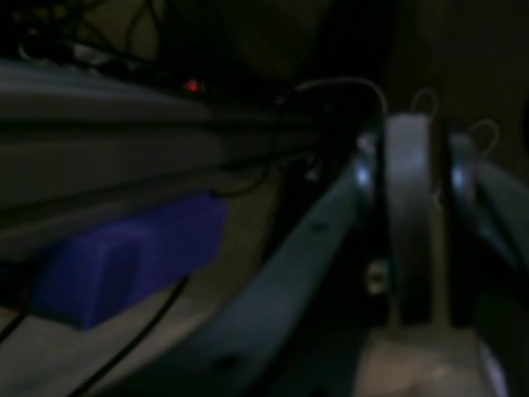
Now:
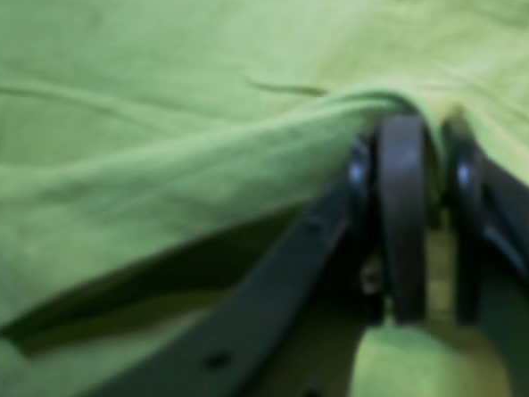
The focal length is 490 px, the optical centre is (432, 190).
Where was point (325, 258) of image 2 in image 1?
on the gripper
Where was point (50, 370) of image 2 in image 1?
out of view
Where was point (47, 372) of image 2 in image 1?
out of view
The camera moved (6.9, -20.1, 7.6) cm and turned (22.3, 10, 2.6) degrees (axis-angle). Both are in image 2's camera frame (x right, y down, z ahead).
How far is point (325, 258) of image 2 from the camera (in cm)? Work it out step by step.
Match in image 1: it moves with the camera, so can't triangulate
Estimated depth ≈ 7.8 cm
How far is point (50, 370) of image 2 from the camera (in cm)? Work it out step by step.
Match in image 1: out of view, so can't triangulate
Estimated depth ≈ 12.9 cm
